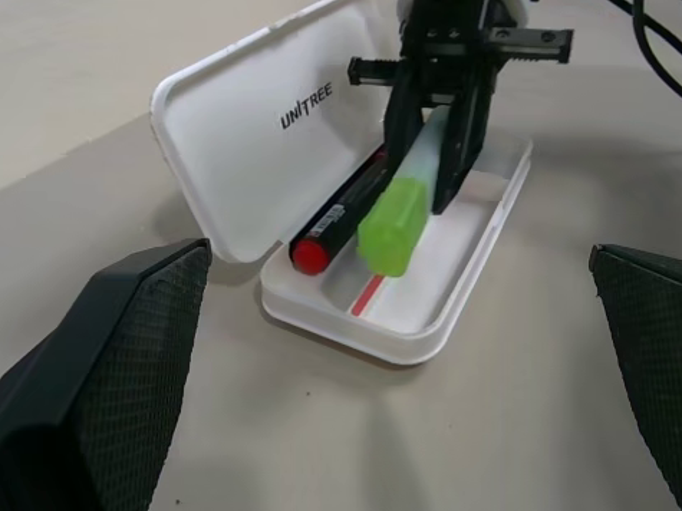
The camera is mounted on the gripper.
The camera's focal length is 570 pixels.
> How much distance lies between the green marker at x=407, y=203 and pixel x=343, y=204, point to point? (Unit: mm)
Somewhere around 65 millimetres.
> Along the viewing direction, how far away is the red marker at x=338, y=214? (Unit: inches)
I'd say 11.0 inches.
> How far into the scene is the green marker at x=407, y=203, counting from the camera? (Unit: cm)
It's roughly 22.7 centimetres from the lens.
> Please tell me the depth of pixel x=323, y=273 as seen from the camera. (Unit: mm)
That's 291 millimetres.
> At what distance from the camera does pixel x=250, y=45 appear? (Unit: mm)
That's 257 millimetres.
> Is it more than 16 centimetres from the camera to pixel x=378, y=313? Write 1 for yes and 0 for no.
1
